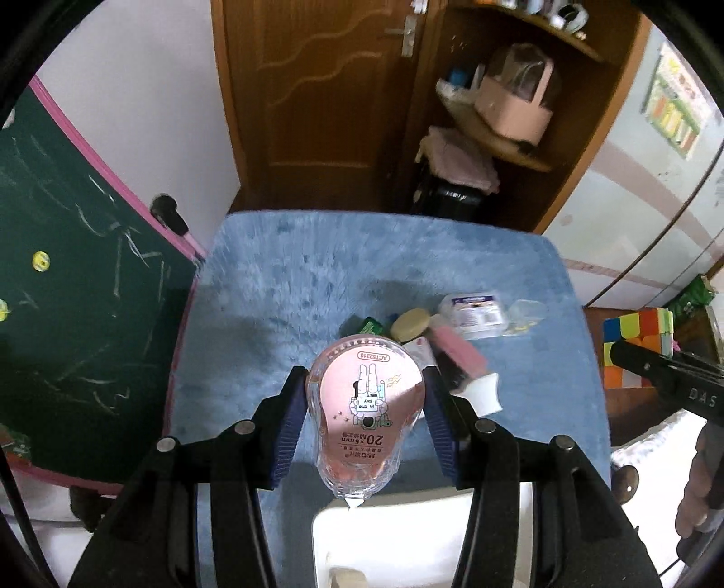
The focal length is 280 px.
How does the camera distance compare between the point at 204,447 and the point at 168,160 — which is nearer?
the point at 204,447

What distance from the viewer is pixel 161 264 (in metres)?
0.421

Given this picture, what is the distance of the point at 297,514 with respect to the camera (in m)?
0.236

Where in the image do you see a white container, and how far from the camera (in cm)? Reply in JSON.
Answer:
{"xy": [407, 534], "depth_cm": 17.5}

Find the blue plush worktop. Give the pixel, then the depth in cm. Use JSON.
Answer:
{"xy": [281, 281], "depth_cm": 37.8}

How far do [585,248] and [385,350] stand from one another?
3.733 ft

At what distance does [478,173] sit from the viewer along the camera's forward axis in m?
0.888

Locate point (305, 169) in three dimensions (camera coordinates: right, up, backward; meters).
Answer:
(-0.292, 0.677, -1.282)

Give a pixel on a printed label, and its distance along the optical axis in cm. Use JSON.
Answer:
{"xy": [475, 312], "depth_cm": 34.3}

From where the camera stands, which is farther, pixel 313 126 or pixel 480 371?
pixel 313 126

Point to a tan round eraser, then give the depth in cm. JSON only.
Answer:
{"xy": [411, 324], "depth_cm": 32.5}

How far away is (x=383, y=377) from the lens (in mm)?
100

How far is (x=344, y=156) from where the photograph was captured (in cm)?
122.3

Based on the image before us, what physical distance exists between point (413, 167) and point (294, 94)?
2.152ft

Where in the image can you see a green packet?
(373, 327)

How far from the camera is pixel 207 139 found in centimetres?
86.6

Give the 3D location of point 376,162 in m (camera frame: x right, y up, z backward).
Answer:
(0.065, 0.691, -1.252)

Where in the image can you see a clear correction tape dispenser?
[364,416]

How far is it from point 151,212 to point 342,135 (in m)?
0.993

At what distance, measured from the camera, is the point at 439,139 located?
956mm

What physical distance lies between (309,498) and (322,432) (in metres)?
0.227

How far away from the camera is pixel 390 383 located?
0.100m

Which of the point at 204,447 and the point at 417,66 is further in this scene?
the point at 417,66
